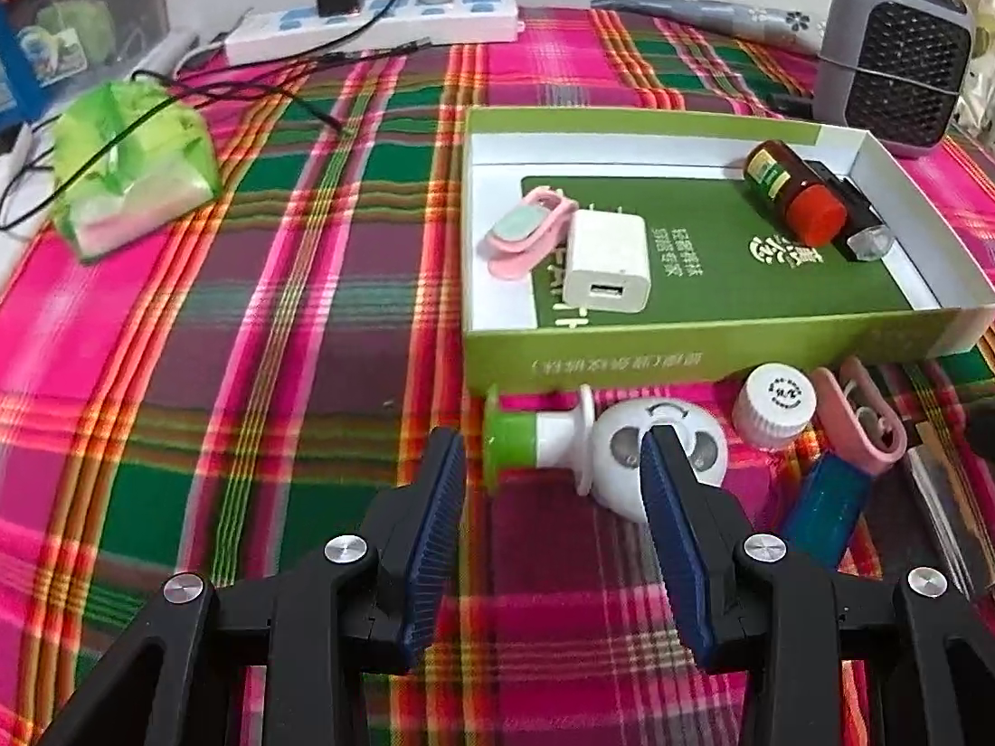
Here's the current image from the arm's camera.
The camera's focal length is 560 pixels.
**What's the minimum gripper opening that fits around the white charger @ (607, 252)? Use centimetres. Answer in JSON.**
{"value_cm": 3.1}

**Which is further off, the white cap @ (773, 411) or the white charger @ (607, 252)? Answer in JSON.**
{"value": "white charger"}

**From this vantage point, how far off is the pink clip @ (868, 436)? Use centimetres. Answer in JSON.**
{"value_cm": 17.5}

